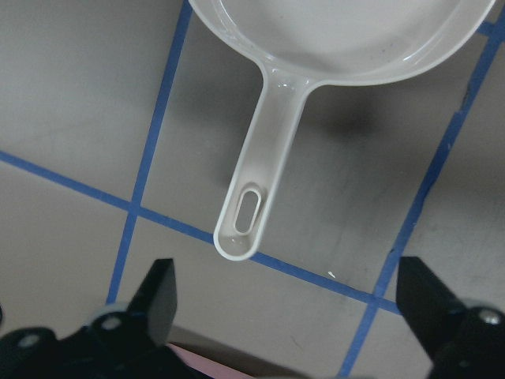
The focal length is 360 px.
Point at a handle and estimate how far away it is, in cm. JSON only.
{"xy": [278, 114], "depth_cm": 30.1}
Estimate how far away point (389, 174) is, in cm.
30.6
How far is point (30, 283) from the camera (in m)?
0.367
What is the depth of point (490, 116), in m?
0.290
